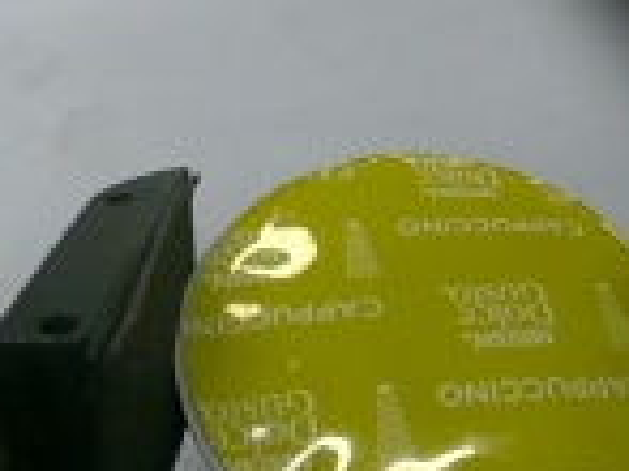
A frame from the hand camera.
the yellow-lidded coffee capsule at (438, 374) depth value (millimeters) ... 84
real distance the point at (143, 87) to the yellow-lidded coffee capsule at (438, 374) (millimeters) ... 107
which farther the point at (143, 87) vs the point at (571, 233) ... point at (143, 87)
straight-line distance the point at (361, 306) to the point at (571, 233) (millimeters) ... 24
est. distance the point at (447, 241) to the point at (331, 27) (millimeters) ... 98
